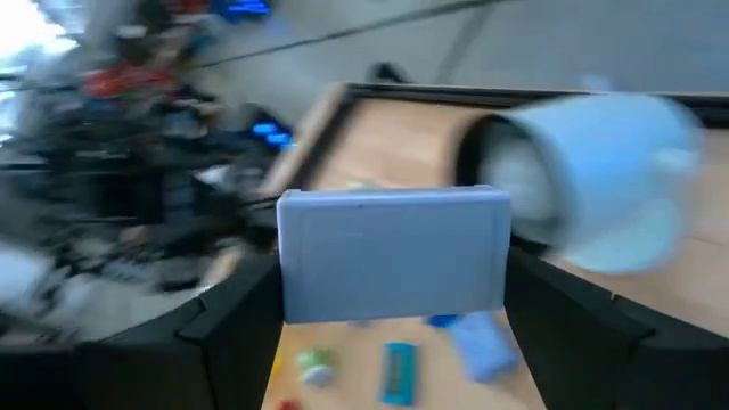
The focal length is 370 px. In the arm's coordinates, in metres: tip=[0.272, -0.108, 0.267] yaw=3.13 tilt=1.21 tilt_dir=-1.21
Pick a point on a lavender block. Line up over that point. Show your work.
Lavender block: pixel (392, 253)
Where the gripper would land: (398, 265)
Gap right in the image ≈ 0.006 m
Gap up in the image ≈ -0.004 m
Image right, in the arm's axes = (cos(yaw), sin(yaw)) = (cos(3.13), sin(3.13)) = (-1.000, 0.012)
Image up, in the arm's axes = (-sin(yaw), cos(yaw)) = (-0.012, -1.000)
Move = gap right × image right + gap up × image up = 0.006 × (-1.000, 0.012) + (-0.004) × (-0.012, -1.000) = (-0.006, 0.004) m
Target = tip + move = (0.272, -0.108) + (-0.006, 0.004) = (0.266, -0.104) m
Length of the move = √((-0.006)² + 0.004²) = 0.007 m
Lined up before the move (within 0.02 m)? 0.007 < 0.02, so yes
